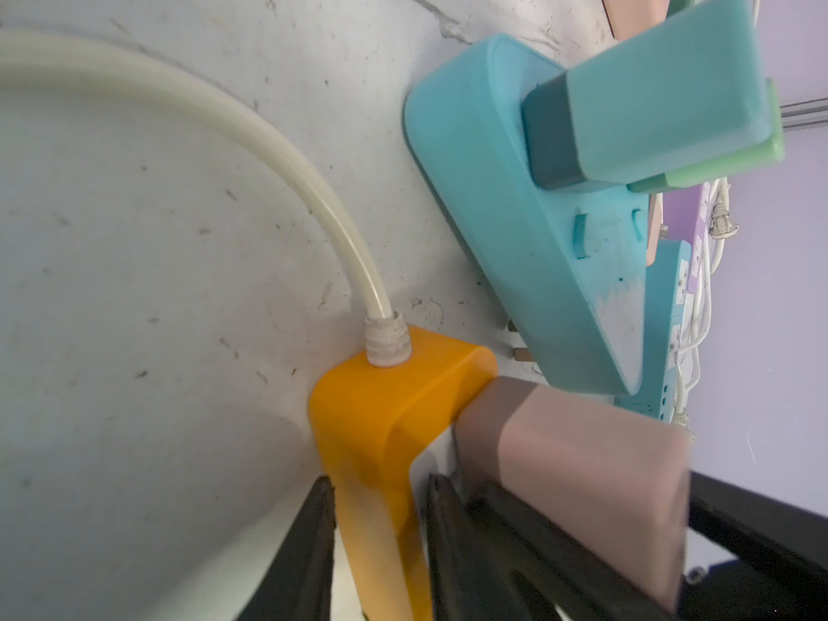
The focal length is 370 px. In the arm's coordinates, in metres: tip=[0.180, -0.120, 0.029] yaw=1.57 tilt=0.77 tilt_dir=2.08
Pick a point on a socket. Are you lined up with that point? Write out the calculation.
Socket: pixel (379, 416)
Going straight down, the gripper lands at: (382, 502)
Offset right in the picture ≈ -0.004 m
Offset up in the picture ≈ 0.024 m
Picture right, in the arm's axes = (cos(yaw), sin(yaw)) = (cos(1.57), sin(1.57)) = (0.001, 1.000)
Picture up, in the arm's axes = (-sin(yaw), cos(yaw)) = (-1.000, 0.001)
Move = offset right × picture right + offset up × picture up = -0.004 × (0.001, 1.000) + 0.024 × (-1.000, 0.001) = (-0.024, -0.004) m
Target = tip + move = (0.180, -0.120) + (-0.024, -0.004) = (0.156, -0.124) m
Length of the move = √((-0.024)² + (-0.004)²) = 0.024 m
Lined up (within 0.02 m)? 0.024 ≥ 0.02, so no
